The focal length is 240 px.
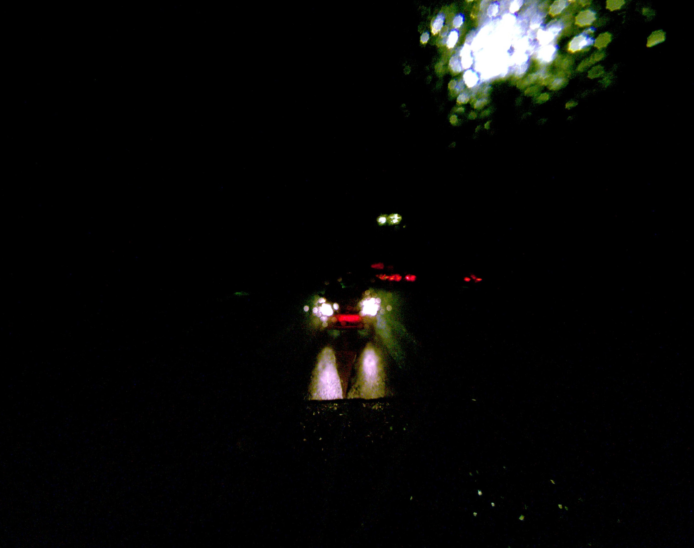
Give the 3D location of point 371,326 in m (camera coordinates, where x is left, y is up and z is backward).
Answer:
(-0.62, -1.35, -6.56)

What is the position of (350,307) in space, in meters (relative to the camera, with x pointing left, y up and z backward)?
(-0.07, -0.78, -6.22)

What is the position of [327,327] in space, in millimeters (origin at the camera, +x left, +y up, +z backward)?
(553, -1322, -6289)

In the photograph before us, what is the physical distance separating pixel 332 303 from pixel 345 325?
744 mm

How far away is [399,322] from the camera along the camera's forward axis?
327 inches

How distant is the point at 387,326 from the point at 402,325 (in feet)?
1.73

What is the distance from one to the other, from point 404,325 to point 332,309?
264 cm

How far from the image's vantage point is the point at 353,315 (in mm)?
6215

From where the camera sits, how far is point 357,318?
20.9 feet

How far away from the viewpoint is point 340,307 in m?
6.34

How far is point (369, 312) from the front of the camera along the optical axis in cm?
658

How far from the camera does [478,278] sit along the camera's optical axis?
26581mm

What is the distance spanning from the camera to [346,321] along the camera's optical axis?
6178 mm

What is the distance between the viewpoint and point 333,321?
6192 millimetres

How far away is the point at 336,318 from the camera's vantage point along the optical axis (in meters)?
6.26

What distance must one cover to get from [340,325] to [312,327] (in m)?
2.03
